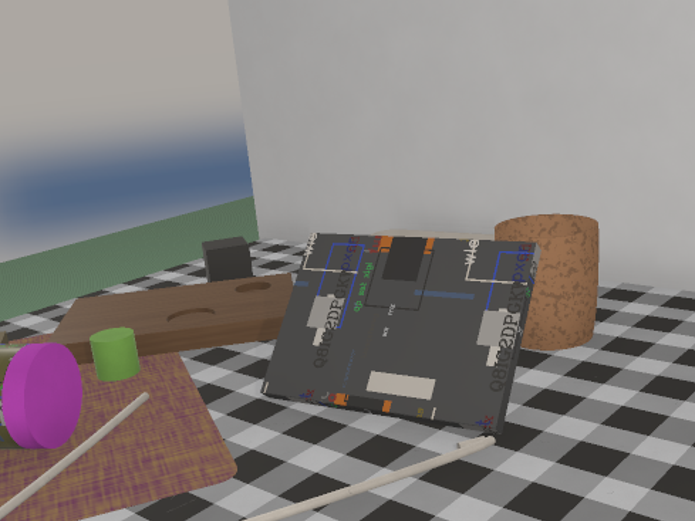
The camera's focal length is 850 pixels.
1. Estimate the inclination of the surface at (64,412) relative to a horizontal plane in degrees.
90
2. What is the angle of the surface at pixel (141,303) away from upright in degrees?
90
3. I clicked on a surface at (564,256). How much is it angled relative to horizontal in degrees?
89
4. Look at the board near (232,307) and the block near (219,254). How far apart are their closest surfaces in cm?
3
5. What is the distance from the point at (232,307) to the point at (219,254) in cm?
13
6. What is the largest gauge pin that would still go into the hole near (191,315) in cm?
4
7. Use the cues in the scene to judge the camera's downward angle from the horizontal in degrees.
15
